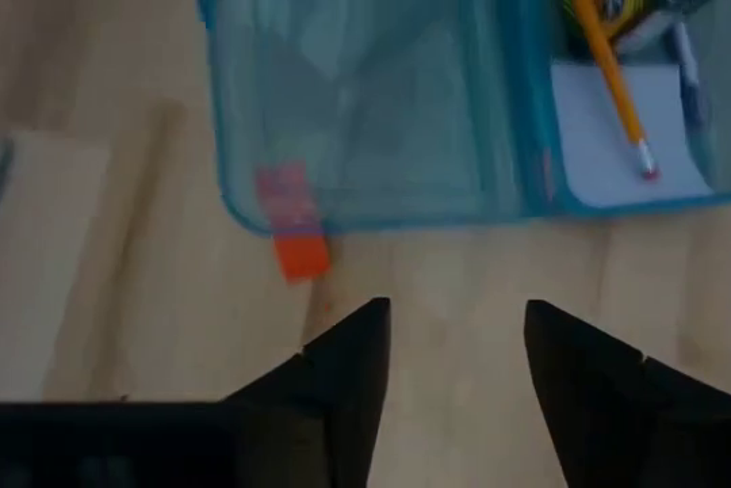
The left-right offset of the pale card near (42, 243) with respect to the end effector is 163 mm left.
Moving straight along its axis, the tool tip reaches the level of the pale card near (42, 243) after 66 mm.
